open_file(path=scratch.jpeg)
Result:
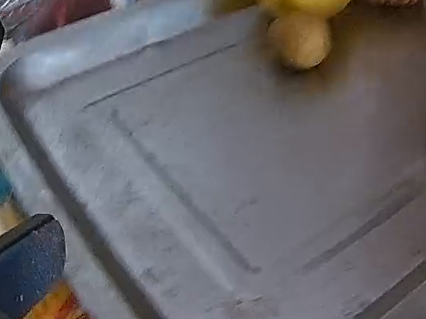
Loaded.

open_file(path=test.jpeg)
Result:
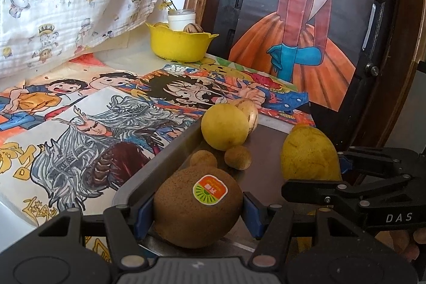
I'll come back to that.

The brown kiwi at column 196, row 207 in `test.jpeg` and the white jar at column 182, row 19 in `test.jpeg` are 57.9 cm apart.
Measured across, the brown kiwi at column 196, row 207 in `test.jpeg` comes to 5.8 cm.
